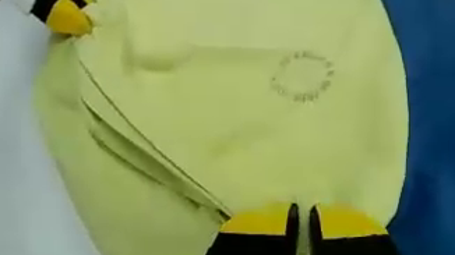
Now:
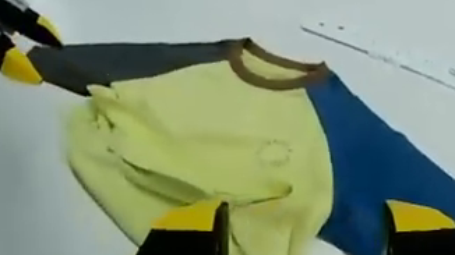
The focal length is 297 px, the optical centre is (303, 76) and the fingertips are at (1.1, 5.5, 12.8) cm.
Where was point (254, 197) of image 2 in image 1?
[262, 154]
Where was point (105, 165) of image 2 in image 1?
[67, 112]
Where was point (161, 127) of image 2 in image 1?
[140, 50]
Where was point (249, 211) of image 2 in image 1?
[250, 176]
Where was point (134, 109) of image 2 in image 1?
[109, 24]
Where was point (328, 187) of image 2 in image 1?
[399, 137]
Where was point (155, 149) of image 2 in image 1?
[127, 85]
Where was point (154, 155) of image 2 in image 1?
[123, 93]
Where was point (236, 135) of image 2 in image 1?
[248, 50]
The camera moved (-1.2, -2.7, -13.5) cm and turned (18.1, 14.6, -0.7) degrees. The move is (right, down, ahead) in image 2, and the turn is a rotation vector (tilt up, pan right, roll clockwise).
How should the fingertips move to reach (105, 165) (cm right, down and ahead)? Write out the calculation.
Match in image 1: (67, 112)
Lens distortion: too large to triangulate
Depth by eye ≈ 24.1 cm
Right of the camera ≈ -20.0 cm
Down from the camera ≈ 9.0 cm
Offset = (right, down, depth) - fingertips = (-20.0, 9.0, 24.1) - (1.1, 5.5, 12.8) = (-21.1, 3.5, 11.3) cm
Between the fingers? no
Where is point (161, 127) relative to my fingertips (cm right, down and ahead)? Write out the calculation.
Match in image 1: (140, 50)
Lens distortion: large, but it mostly cancels out here
Without the rotation = (140, 50) rotated by (-18.1, -14.6, 0.7) degrees = (16, 147)
Disparity in x = 16 - 161 = -145 px
Pixels from centre = 16 - 303 = -287 px
Depth = (focal length × move right - pixels from centre × move ahead) / disparity = (297 × (-1.2) - (-287) × (-13.5)) / (-145) = (-356.4 - 3874.5) / (-145) = -4230.9 / (-145) = 29.2 cm
Right of the camera ≈ -15.4 cm
Down from the camera ≈ 5.5 cm
Offset = (right, down, depth) - fingertips = (-15.4, 5.5, 29.2) - (1.1, 5.5, 12.8) = (-16.5, 0.0, 16.4) cm
Between the fingers? no
